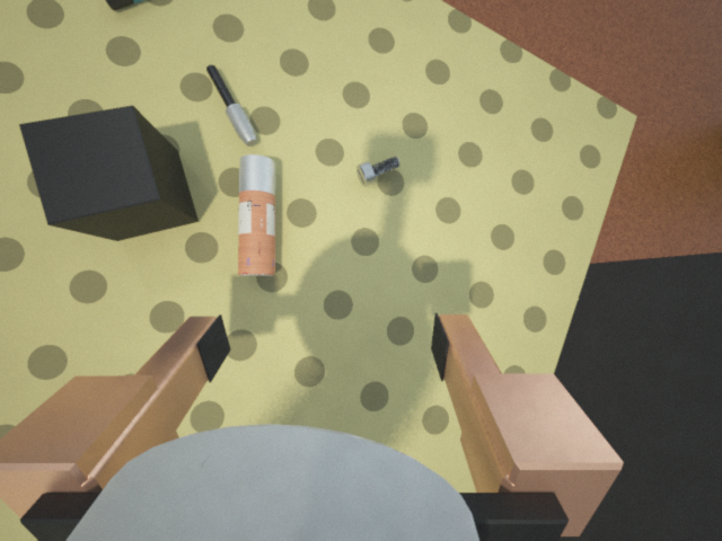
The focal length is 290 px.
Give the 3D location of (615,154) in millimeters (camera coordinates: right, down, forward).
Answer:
(207, -94, 233)

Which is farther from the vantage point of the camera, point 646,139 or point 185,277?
point 646,139

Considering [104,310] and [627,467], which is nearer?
[104,310]

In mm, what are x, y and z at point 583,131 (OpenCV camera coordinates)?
(178, -111, 230)

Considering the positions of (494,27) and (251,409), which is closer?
(251,409)

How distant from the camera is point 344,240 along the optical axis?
194 mm

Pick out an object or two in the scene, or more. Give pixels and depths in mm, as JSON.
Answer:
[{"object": "battery", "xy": [256, 216], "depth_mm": 165}, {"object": "plug", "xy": [234, 109], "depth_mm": 176}, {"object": "cube", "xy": [107, 174], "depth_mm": 131}, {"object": "bolt", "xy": [371, 171], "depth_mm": 184}]

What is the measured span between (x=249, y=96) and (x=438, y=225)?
0.15 meters

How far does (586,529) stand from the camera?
1.264 feet

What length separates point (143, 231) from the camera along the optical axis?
0.17 meters

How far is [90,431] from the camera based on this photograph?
7.2 cm

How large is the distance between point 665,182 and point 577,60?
70.3 cm

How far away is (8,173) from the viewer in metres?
0.17

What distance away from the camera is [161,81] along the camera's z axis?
0.593 feet

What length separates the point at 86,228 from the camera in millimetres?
141

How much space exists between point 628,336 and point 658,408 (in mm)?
105

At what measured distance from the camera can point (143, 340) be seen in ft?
0.56

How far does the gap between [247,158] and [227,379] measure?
13.4cm
